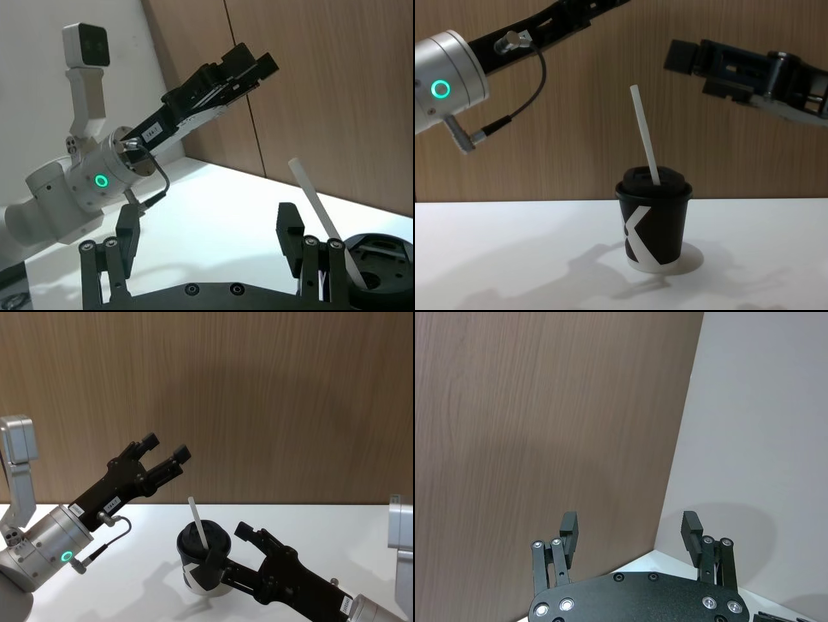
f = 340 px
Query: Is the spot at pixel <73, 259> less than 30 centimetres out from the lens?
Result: No.
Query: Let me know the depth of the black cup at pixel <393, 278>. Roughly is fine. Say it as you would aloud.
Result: Twenty-seven centimetres.
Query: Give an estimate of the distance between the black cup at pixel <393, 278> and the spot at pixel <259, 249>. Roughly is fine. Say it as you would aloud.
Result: Twenty-seven centimetres.
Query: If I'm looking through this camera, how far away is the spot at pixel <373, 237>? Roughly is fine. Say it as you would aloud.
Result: Thirty-two centimetres.
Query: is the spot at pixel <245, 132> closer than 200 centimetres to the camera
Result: Yes.
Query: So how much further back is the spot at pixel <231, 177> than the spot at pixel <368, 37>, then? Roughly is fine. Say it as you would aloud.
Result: Thirty-four centimetres.
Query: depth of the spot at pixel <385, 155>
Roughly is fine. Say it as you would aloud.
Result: Fifty centimetres.
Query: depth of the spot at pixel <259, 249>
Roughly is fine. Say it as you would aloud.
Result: Fifty-two centimetres.
